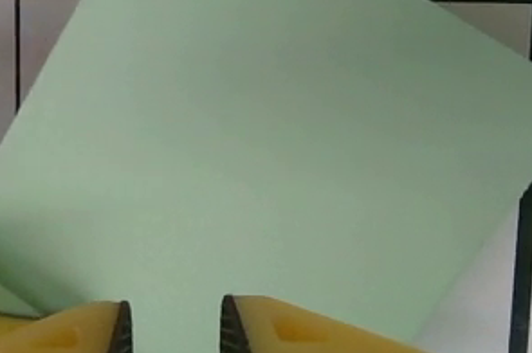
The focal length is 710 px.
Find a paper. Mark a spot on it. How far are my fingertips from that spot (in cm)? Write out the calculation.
Where the fingertips would meet: at (177, 335), depth ~ 9.3 cm
Paper: at (253, 117), depth ~ 14.4 cm
Ahead = object depth - fingertip depth = 14.4 - 9.3 = 5.1 cm
Right of the fingertips ~ 1.6 cm
Down from the fingertips ~ -2.5 cm
Total distance = sqrt(ahead**2 + right**2 + down**2) = sqrt(5.1**2 + 1.6**2 + (-2.5)**2) = 5.9 cm
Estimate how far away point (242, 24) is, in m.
0.142
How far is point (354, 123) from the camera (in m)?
0.140
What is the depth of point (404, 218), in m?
0.140
